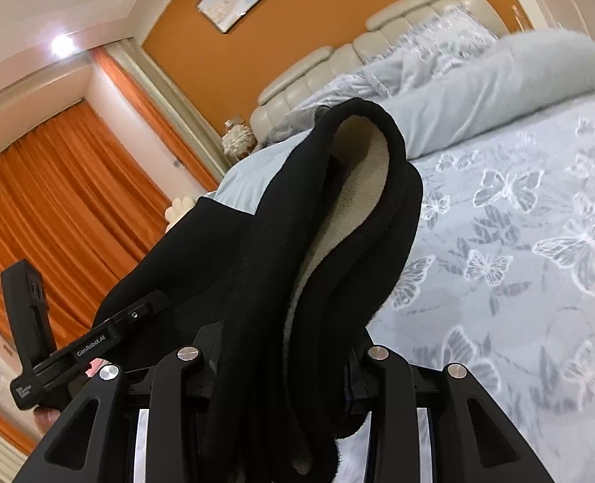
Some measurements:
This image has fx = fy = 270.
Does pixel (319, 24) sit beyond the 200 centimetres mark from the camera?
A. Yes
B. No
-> B
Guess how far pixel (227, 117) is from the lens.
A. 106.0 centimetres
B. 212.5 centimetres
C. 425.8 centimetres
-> B
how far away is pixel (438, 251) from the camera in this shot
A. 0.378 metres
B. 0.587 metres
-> A
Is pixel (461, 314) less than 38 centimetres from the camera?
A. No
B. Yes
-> B
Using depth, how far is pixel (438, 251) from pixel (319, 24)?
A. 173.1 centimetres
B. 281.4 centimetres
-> A
